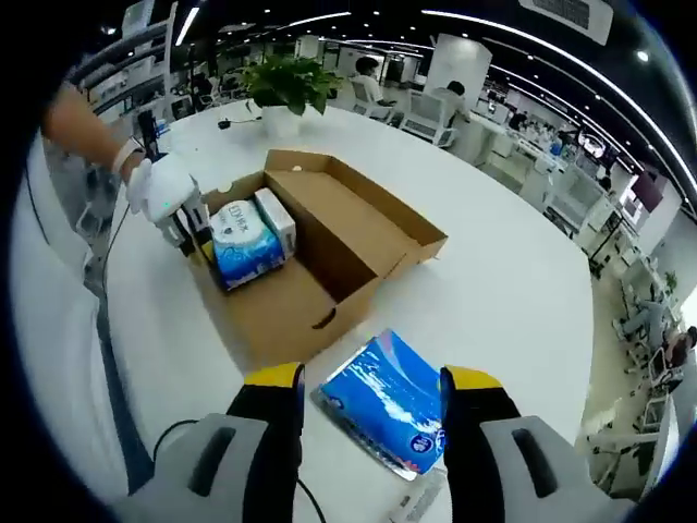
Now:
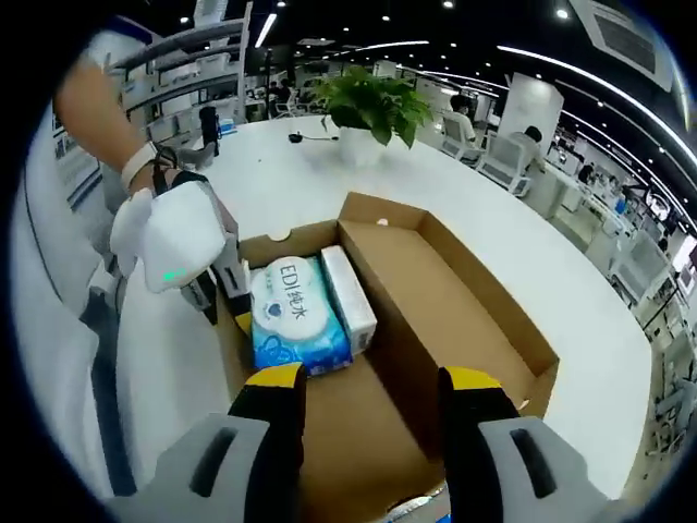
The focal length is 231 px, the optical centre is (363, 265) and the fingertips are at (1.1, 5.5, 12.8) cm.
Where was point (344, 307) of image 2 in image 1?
[273, 220]
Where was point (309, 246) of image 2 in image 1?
[246, 192]
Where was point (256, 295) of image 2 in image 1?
[214, 227]
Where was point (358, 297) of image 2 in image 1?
[282, 213]
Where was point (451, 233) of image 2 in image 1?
[351, 169]
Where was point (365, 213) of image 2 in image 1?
[283, 163]
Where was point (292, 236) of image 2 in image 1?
[234, 187]
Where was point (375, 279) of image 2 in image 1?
[294, 201]
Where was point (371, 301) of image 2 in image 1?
[292, 214]
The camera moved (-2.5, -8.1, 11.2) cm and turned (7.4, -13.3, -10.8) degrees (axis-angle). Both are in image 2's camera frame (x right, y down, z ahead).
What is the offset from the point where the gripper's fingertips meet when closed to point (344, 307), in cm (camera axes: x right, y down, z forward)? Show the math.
Match in image 1: (273, 220)
Lens distortion: too large to triangulate
Estimated depth ≈ 22.3 cm
Right of the camera = (x − centre x) × depth / focal length = (344 − 363) × 22.3 / 231 = -1.8 cm
Down from the camera = (y − centre y) × depth / focal length = (307 − 265) × 22.3 / 231 = 4.1 cm
Offset = (right, down, depth) − fingertips = (-1.8, 4.1, 22.3) − (1.1, 5.5, 12.8) = (-2.9, -1.4, 9.5) cm
Between the fingers? no
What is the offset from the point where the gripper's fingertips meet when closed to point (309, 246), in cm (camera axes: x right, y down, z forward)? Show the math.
Match in image 1: (246, 192)
Lens distortion: too large to triangulate
Estimated depth ≈ 28.6 cm
Right of the camera = (x − centre x) × depth / focal length = (309 − 363) × 28.6 / 231 = -6.7 cm
Down from the camera = (y − centre y) × depth / focal length = (246 − 265) × 28.6 / 231 = -2.4 cm
Offset = (right, down, depth) − fingertips = (-6.7, -2.4, 28.6) − (1.1, 5.5, 12.8) = (-7.8, -7.9, 15.8) cm
Between the fingers? no
